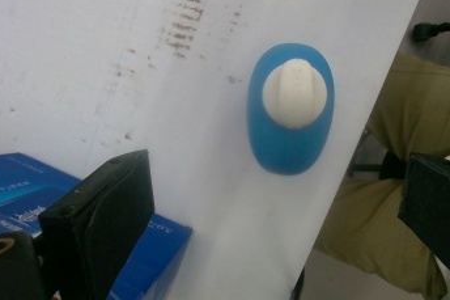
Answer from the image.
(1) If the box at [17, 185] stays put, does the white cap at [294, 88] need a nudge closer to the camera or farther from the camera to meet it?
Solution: Farther
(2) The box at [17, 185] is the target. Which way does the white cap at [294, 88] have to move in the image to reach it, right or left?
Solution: Left
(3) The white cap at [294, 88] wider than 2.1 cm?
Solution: Yes
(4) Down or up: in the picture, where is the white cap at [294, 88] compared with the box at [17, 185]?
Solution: Up
